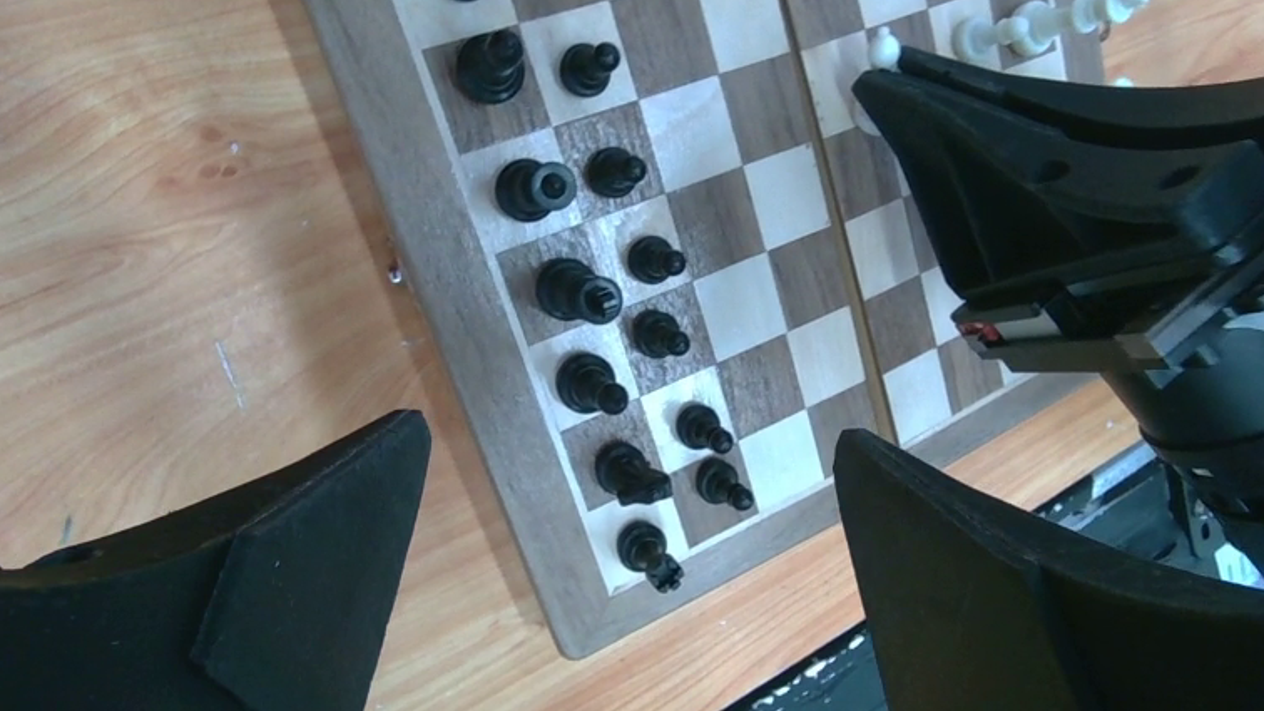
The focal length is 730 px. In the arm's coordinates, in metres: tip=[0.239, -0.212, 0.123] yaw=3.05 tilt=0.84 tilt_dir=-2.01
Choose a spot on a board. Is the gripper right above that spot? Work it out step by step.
Board: pixel (719, 104)
Spot straight below the gripper: (534, 377)
Gap right in the picture ≈ 0.061 m
Gap up in the picture ≈ 0.090 m
Picture right, in the arm's axes = (cos(yaw), sin(yaw)) = (cos(3.05), sin(3.05)) = (-0.996, 0.091)
Picture up, in the arm's axes = (-sin(yaw), cos(yaw)) = (-0.091, -0.996)
Move = gap right * picture right + gap up * picture up = 0.061 * (-0.996, 0.091) + 0.090 * (-0.091, -0.996) = (-0.069, -0.084) m
Target = tip + move = (0.239, -0.212) + (-0.069, -0.084) = (0.170, -0.296) m
Length of the move = sqrt((-0.069)^2 + (-0.084)^2) = 0.109 m
Lined up (within 0.02 m)? 0.109 >= 0.02, so no
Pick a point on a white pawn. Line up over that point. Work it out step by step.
White pawn: pixel (980, 37)
Spot straight below the gripper: (534, 377)
Gap right in the picture ≈ 0.165 m
Gap up in the picture ≈ 0.124 m
Picture right, in the arm's axes = (cos(yaw), sin(yaw)) = (cos(3.05), sin(3.05)) = (-0.996, 0.091)
Picture up, in the arm's axes = (-sin(yaw), cos(yaw)) = (-0.091, -0.996)
Move = gap right * picture right + gap up * picture up = 0.165 * (-0.996, 0.091) + 0.124 * (-0.091, -0.996) = (-0.176, -0.108) m
Target = tip + move = (0.239, -0.212) + (-0.176, -0.108) = (0.063, -0.320) m
Length of the move = sqrt((-0.176)^2 + (-0.108)^2) = 0.206 m
Already lined up (within 0.02 m)? 0.206 >= 0.02, so no
